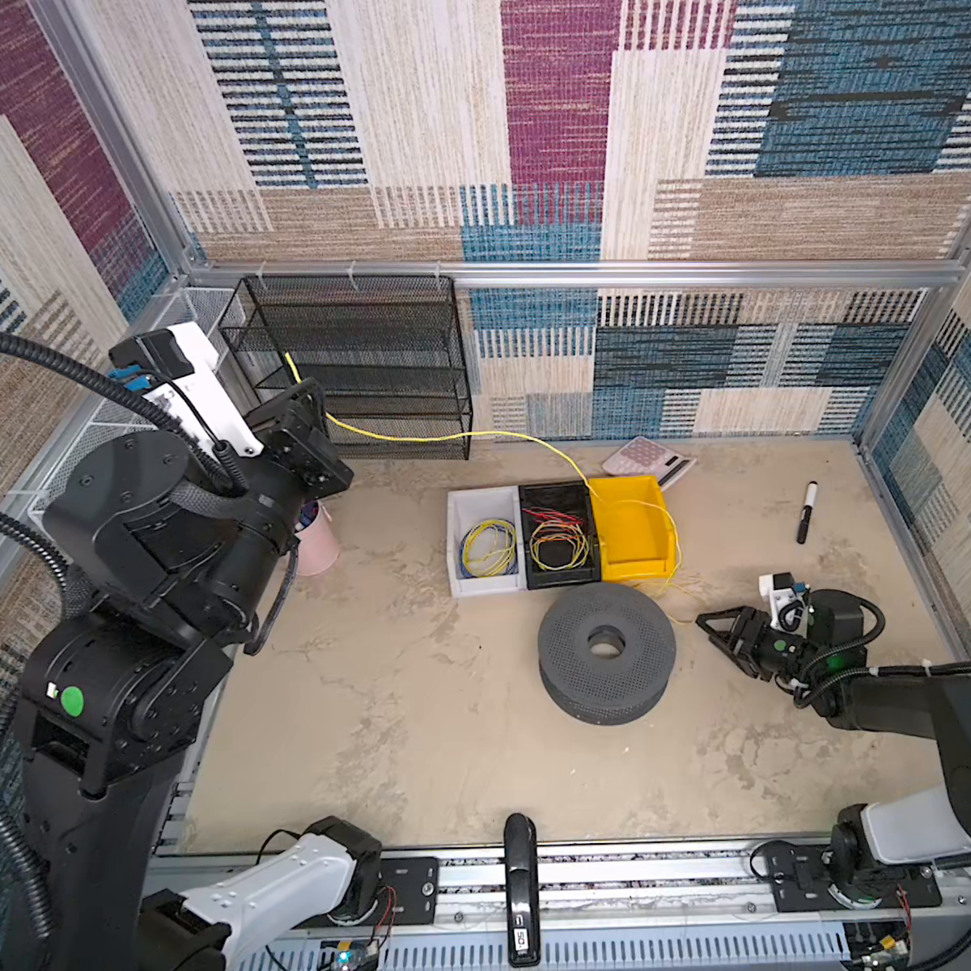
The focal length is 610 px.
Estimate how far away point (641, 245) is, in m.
0.967
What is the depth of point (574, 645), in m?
0.884
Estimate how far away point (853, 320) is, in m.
1.082
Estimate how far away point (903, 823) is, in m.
0.601
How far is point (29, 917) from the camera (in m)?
0.326
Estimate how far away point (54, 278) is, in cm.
71.6
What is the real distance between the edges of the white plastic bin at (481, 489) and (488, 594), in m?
0.189
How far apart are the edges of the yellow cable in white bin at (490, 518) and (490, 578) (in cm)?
12.1
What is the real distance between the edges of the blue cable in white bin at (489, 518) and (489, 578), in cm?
12.1
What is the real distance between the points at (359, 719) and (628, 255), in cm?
81.8
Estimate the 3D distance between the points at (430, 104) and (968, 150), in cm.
75.3
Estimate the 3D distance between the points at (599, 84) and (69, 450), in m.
0.773
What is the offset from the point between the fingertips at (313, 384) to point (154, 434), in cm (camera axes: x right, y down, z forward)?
-1.5, 5.9, -17.3
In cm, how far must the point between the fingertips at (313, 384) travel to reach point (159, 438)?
18.6
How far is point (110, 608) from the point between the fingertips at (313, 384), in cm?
21.6
